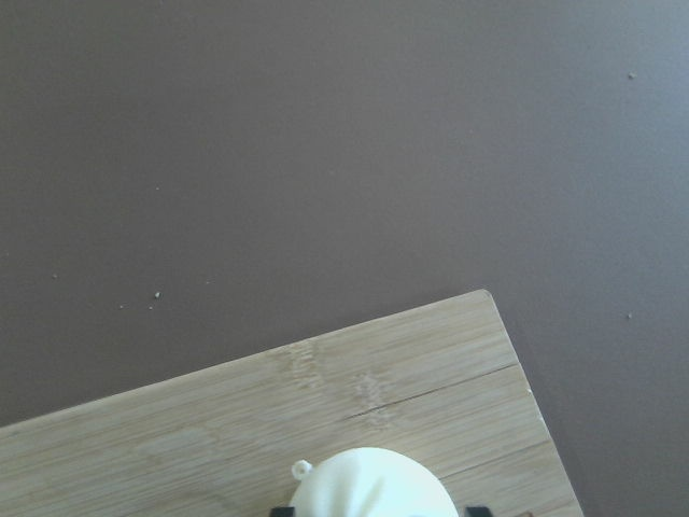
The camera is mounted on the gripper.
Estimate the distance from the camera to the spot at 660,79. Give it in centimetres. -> 28.6
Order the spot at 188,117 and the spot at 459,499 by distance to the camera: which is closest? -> spot at 459,499
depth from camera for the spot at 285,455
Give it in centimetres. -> 18.5
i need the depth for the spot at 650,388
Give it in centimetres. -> 22.3
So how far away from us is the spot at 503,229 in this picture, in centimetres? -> 24.4
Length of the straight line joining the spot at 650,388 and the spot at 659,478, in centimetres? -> 3.8
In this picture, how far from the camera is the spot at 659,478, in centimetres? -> 21.0
